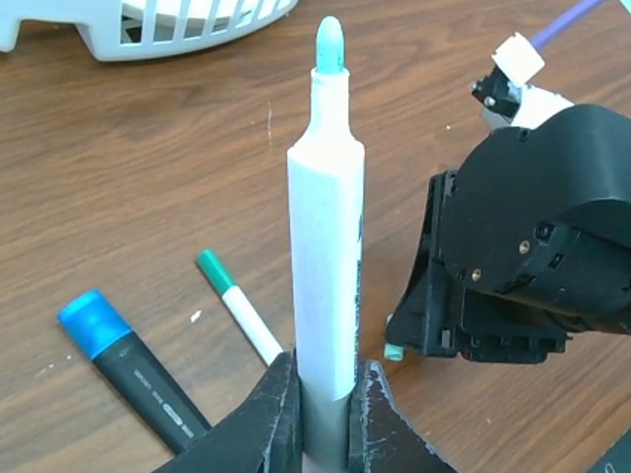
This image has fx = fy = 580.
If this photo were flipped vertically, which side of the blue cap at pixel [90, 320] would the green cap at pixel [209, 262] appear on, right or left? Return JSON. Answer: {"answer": "right"}
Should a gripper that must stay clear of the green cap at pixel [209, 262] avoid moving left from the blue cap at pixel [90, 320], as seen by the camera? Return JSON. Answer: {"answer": "no"}
